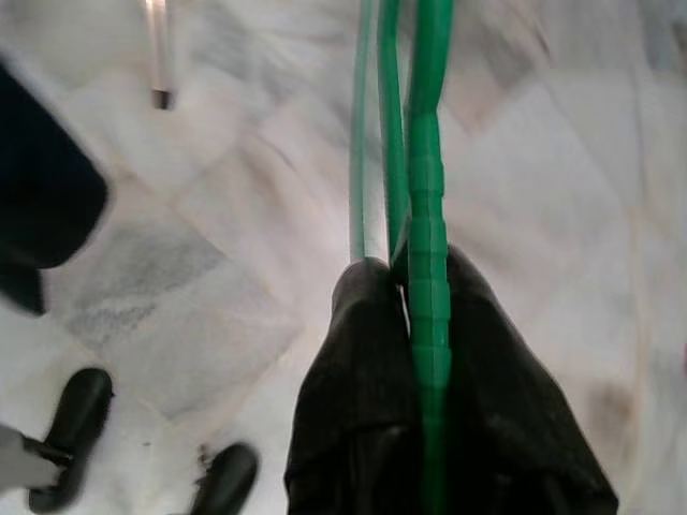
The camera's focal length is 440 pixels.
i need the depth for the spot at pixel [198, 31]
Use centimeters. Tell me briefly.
It's about 78.8 cm away.
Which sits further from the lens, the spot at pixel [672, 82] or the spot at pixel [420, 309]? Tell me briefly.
That would be the spot at pixel [672, 82].
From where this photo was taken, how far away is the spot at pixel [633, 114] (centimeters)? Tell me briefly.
I'd estimate 89.1 cm.
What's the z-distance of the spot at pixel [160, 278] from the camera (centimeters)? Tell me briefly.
It's roughly 68.1 cm from the lens.
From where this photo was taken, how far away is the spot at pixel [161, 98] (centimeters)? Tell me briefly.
Roughly 74.6 cm from the viewpoint.
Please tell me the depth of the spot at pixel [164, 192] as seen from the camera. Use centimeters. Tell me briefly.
Estimated at 70.8 cm.
